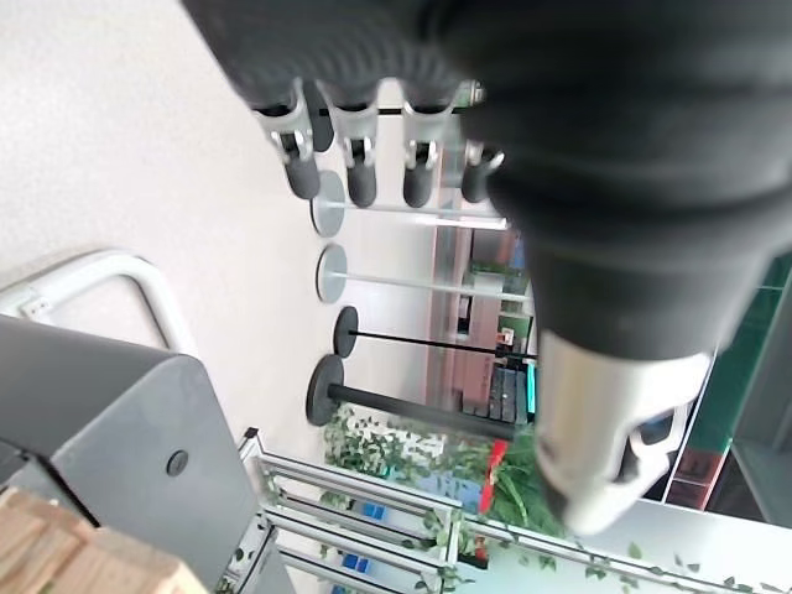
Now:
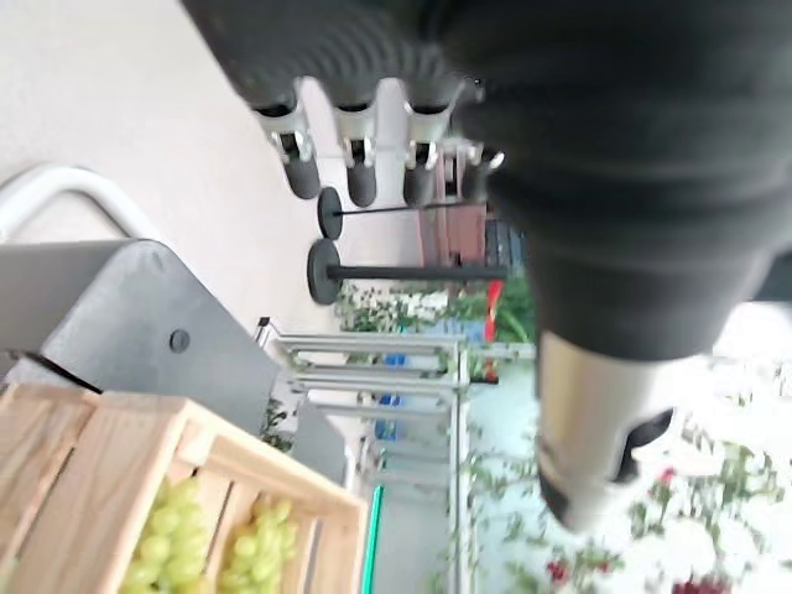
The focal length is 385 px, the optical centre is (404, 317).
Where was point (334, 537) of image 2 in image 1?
out of view
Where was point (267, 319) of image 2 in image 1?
[255, 431]
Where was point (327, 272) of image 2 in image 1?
[328, 390]
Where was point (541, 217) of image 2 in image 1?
on the gripper
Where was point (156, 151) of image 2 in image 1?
[213, 257]
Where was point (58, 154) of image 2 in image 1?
[127, 243]
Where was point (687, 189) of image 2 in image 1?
on the gripper
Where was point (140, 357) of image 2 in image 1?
[123, 477]
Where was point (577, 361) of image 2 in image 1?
on the gripper
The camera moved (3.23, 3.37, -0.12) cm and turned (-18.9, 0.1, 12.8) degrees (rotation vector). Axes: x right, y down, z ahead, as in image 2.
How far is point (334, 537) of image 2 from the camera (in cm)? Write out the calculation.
In image 1: out of view, so can't triangulate
Depth by eye ≈ 56.7 cm
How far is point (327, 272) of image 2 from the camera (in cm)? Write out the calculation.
In image 1: (328, 390)
Lens distortion: small
With the camera's turn undone = (328, 390) rotated by (18.9, -0.1, -12.8) degrees = (332, 278)
Shift in y = 278 - 272 = 6 px, too small to triangulate
Depth by eye ≈ 176.6 cm
